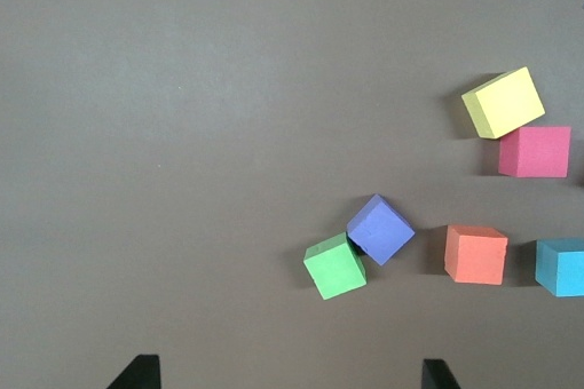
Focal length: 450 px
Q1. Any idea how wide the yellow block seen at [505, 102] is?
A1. approx. 8.1 centimetres

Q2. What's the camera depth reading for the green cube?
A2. approx. 55.9 centimetres

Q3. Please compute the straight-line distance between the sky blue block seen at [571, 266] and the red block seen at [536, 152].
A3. approx. 15.0 centimetres

